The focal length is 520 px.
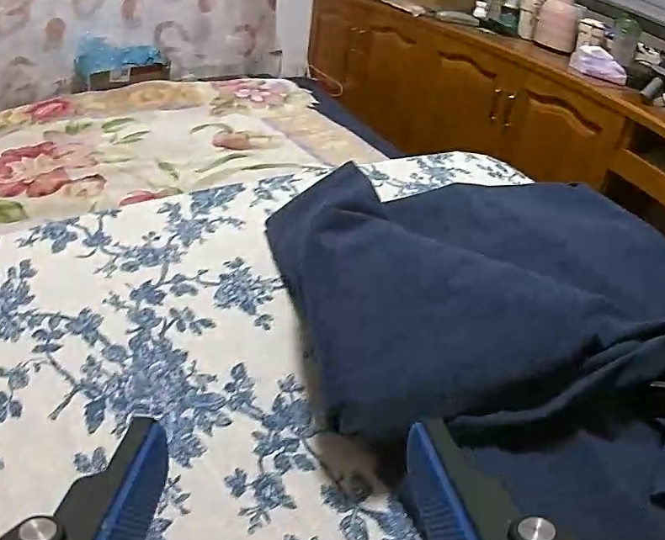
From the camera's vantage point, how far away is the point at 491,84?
143.5 centimetres

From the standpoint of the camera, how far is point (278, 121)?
1240 millimetres

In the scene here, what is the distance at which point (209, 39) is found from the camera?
1897 millimetres

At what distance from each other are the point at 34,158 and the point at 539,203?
3.256ft

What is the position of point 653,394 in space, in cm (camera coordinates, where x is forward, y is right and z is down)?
(21.7, 16.2, 5.9)

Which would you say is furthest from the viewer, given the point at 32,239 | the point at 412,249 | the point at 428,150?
the point at 428,150

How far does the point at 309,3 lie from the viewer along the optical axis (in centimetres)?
207.6

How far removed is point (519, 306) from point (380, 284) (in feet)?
0.21

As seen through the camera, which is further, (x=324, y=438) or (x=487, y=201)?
(x=487, y=201)

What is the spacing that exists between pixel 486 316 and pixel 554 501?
85 mm

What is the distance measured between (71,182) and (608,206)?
876 mm

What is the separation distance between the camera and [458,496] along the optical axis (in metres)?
0.09

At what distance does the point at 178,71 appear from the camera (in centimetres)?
189.4

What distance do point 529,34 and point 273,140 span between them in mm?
1062

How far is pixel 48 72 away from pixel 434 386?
1.98m

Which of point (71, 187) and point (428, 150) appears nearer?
point (71, 187)

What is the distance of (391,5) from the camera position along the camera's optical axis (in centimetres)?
169.2

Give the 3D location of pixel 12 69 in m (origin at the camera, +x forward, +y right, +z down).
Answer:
(1.549, -1.164, -0.767)

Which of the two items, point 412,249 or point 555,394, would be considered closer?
point 555,394

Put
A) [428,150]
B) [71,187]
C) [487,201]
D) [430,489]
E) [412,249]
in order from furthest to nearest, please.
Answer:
1. [428,150]
2. [71,187]
3. [487,201]
4. [412,249]
5. [430,489]

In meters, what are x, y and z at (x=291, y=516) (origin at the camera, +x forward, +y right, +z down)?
(0.183, -0.015, 0.095)

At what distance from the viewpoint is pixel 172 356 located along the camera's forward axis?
23.8cm

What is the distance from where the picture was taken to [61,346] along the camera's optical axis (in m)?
0.23
